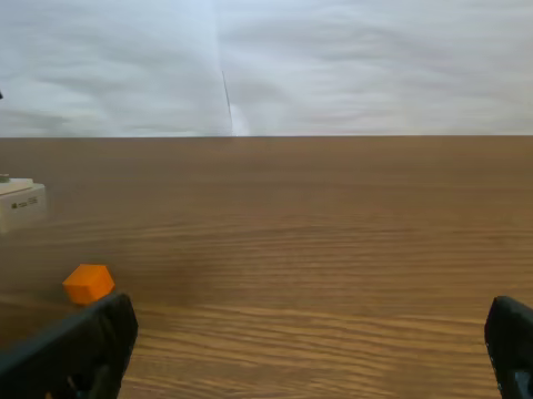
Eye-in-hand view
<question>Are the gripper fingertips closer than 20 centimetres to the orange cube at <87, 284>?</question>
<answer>no</answer>
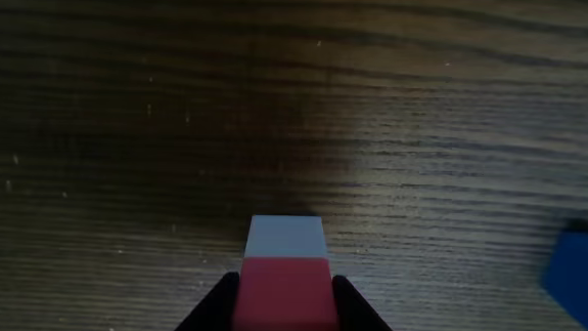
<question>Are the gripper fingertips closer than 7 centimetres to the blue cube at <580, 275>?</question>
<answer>no</answer>
